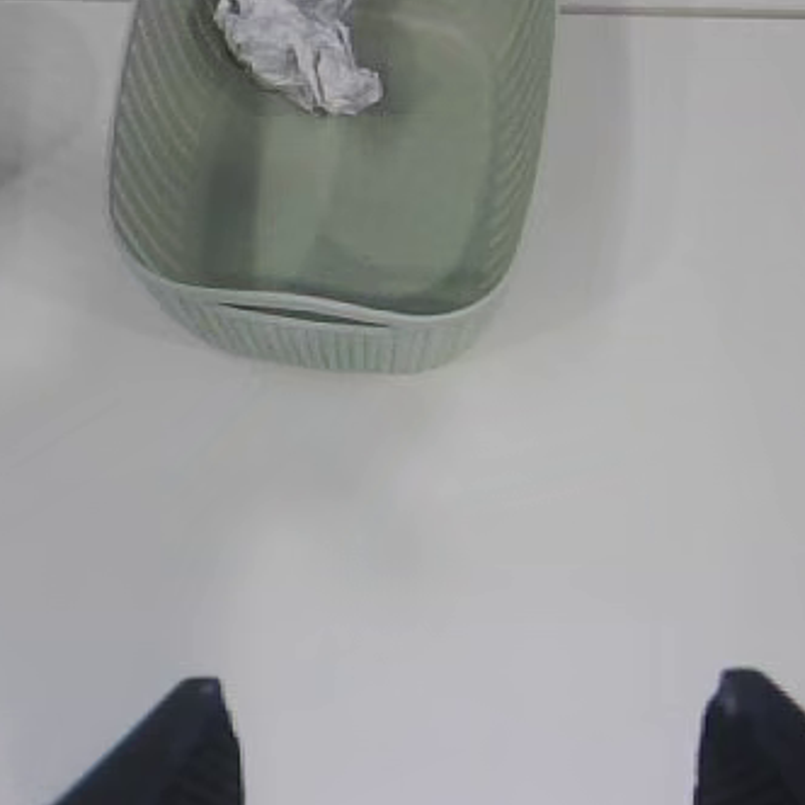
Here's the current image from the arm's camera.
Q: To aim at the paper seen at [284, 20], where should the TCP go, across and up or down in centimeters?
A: left: 6.5, up: 3.4
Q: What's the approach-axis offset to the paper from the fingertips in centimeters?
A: 42.0
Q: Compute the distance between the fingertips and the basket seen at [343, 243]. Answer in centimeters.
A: 42.0
